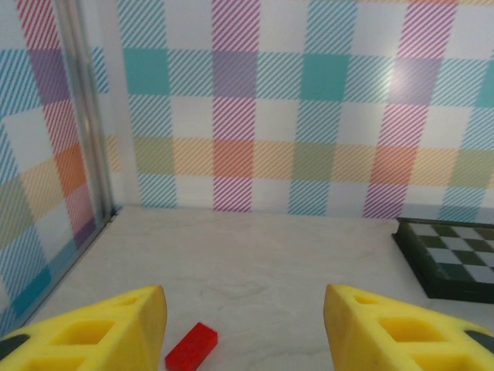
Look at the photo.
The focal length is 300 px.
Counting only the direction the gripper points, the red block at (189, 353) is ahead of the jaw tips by 16.4 cm.
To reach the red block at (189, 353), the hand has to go left.
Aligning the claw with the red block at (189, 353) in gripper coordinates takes 6.3 cm left and 25.9 cm down.
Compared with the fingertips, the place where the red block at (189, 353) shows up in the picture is lower.
